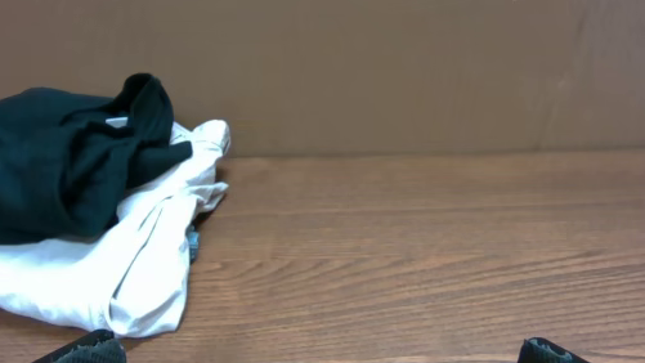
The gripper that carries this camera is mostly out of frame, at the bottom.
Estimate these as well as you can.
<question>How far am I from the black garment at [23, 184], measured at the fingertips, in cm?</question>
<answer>30.6 cm from the fingertips.</answer>
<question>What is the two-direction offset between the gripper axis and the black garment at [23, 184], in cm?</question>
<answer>Move the gripper 21.8 cm left and 4.8 cm down.</answer>
